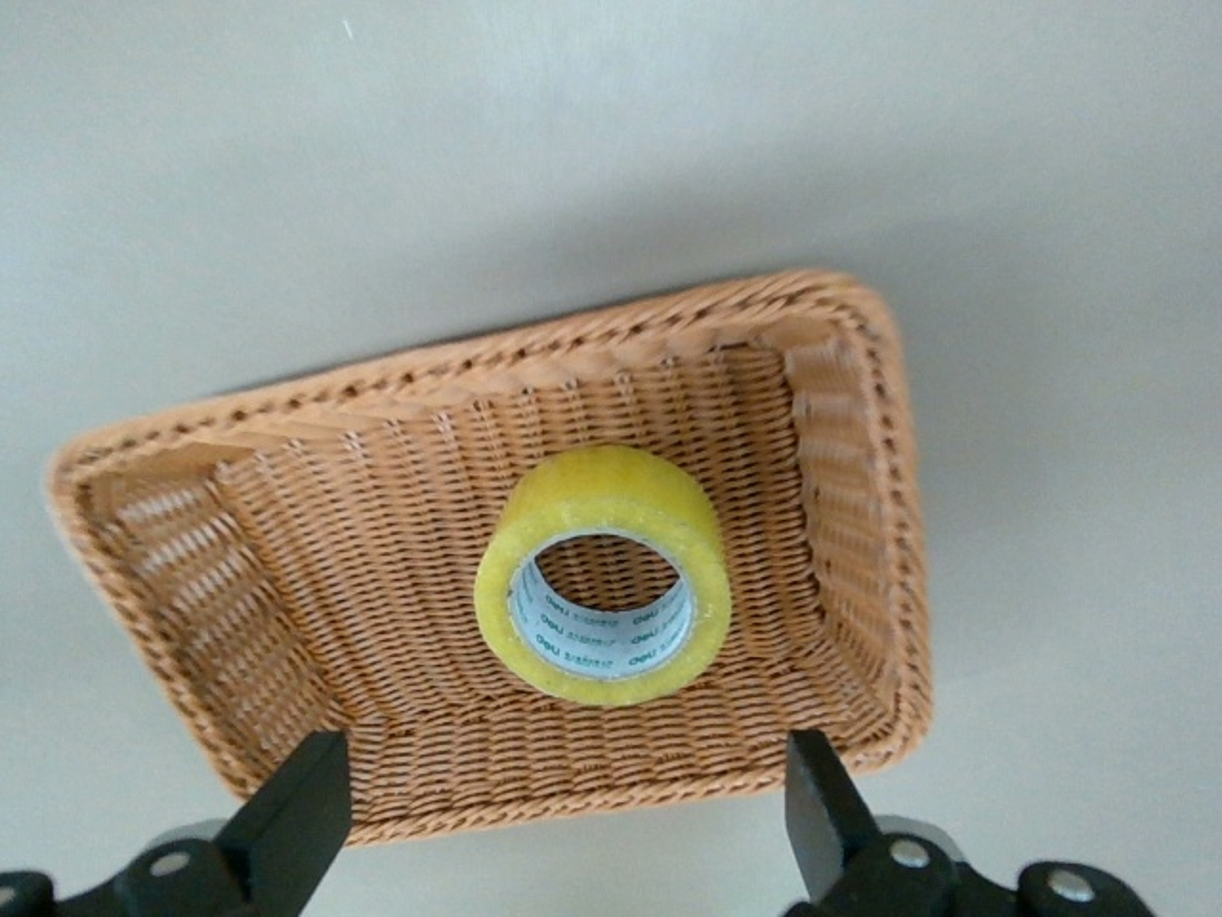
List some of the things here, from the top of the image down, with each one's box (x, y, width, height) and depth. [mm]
brown wicker basket: [52, 273, 880, 569]; 371 mm
yellow tape roll: [475, 445, 256, 262]; 333 mm

